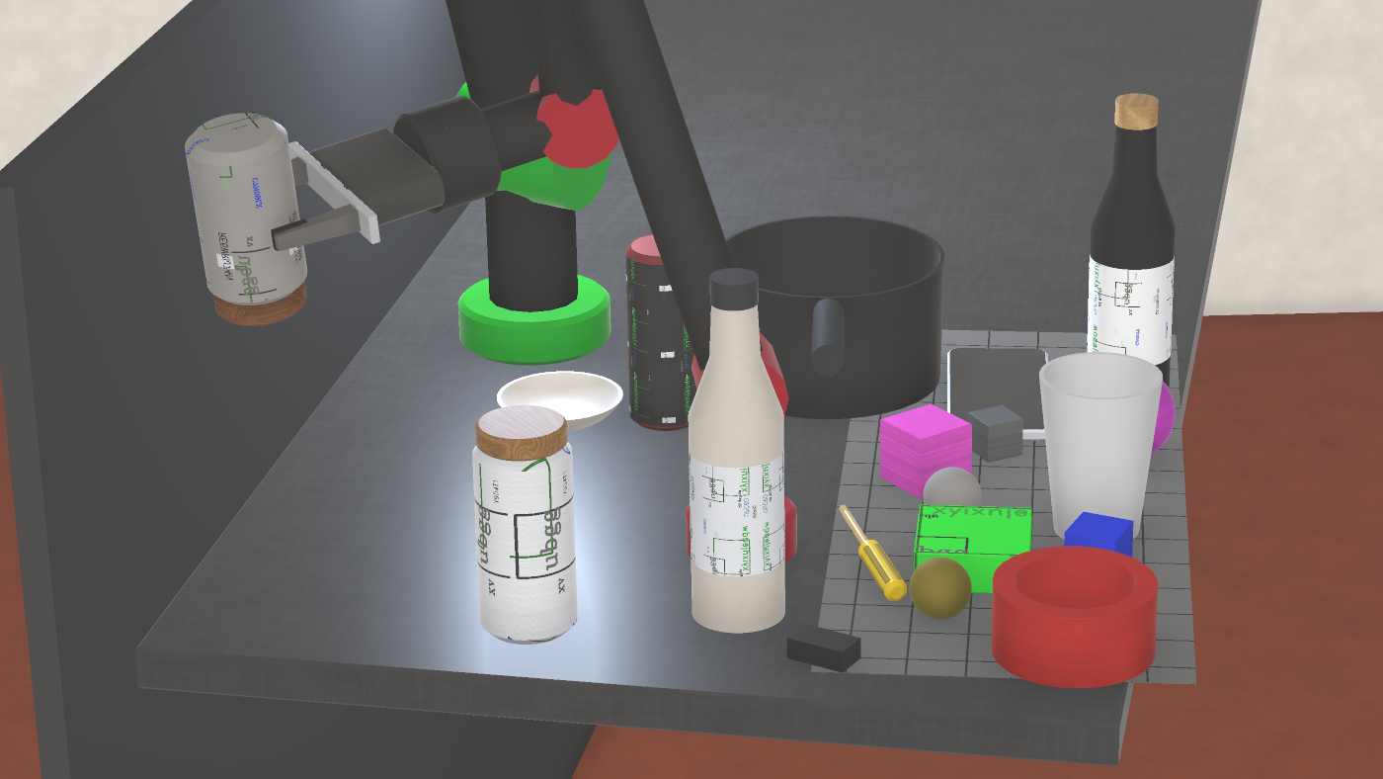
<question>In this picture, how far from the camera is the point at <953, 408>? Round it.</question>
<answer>The point at <953, 408> sits about 2.6m away.</answer>
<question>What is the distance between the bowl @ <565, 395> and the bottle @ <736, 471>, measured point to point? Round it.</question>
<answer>0.4m or so.</answer>
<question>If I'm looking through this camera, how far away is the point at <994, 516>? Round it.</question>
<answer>Maybe 2.4m.</answer>
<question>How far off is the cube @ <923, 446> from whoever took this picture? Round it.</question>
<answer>It's about 2.4m away.</answer>
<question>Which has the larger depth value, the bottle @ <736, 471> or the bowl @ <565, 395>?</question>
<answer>The bowl is more distant.</answer>
